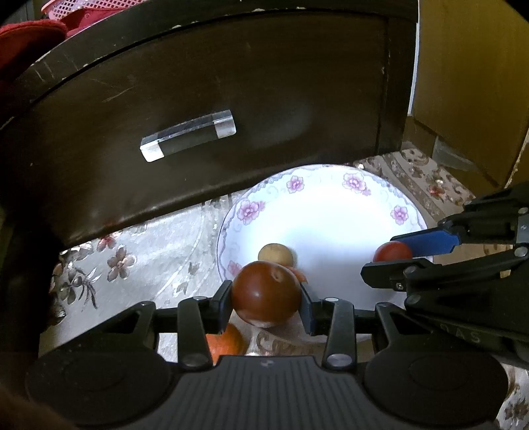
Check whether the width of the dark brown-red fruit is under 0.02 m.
No.

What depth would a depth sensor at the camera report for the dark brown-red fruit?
0.119 m.

